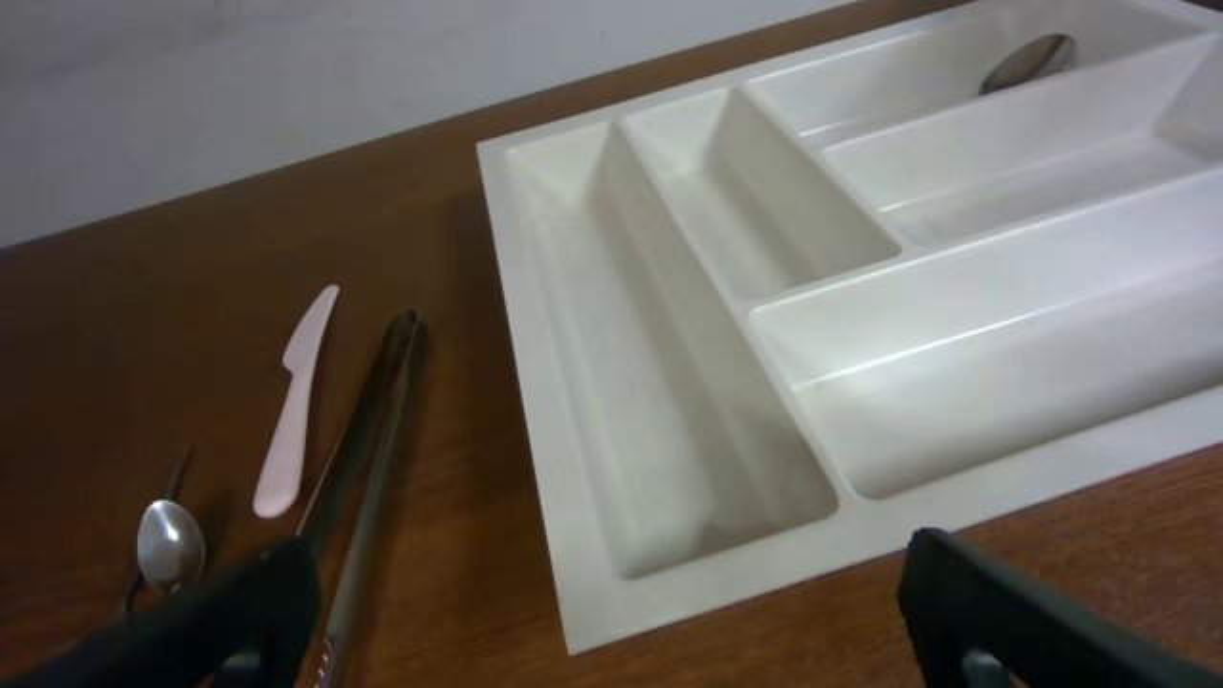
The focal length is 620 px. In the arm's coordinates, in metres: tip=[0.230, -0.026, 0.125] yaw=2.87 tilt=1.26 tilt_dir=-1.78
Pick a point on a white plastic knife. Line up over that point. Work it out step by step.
White plastic knife: at (278, 486)
Going straight down, the gripper lands: below the image
Offset right in the image: about -0.185 m
Offset up in the image: about 0.117 m
Image right, in the arm's axes = (cos(yaw), sin(yaw)) = (cos(2.87), sin(2.87)) = (-0.963, 0.268)
Image up, in the arm's axes = (-sin(yaw), cos(yaw)) = (-0.268, -0.963)
Move = offset right * image right + offset up * image up = -0.185 * (-0.963, 0.268) + 0.117 * (-0.268, -0.963) = (0.147, -0.162) m
New position = tip + move = (0.230, -0.026) + (0.147, -0.162) = (0.377, -0.188) m
Length of the move = sqrt(0.147^2 + (-0.162)^2) = 0.219 m
Already lined up (within 0.02 m)? 0.219 >= 0.02, so no
